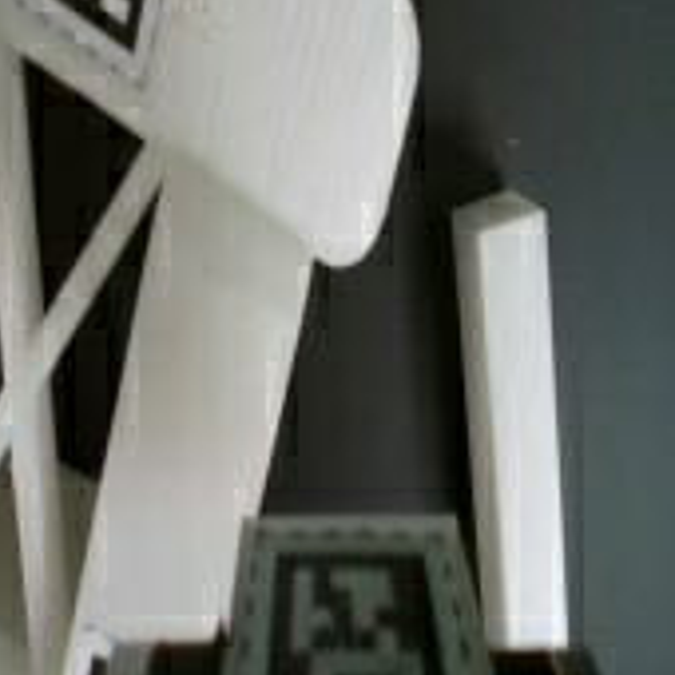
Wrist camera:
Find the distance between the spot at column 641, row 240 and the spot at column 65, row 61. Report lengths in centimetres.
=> 19.5 cm
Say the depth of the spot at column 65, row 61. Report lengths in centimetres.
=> 11.9 cm
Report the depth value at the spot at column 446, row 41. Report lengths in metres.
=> 0.213 m
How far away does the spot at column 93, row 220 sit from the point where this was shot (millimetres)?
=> 211 mm
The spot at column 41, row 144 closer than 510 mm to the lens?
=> Yes
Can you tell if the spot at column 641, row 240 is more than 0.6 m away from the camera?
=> No
